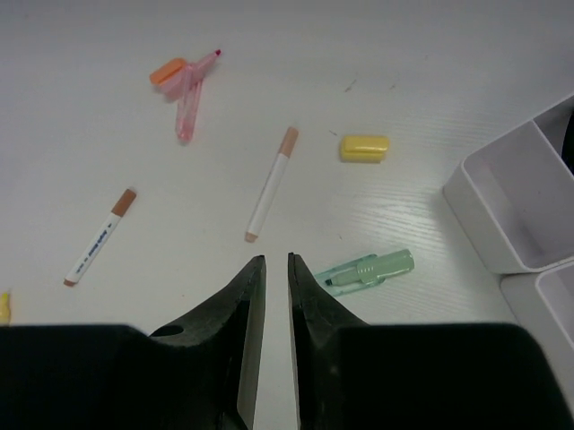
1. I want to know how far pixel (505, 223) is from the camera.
30.4 centimetres.
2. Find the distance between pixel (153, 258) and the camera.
36.7 centimetres.
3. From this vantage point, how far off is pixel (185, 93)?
39.8 centimetres.
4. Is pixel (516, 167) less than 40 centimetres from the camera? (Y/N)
Y.
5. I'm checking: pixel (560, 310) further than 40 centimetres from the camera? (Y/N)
N.
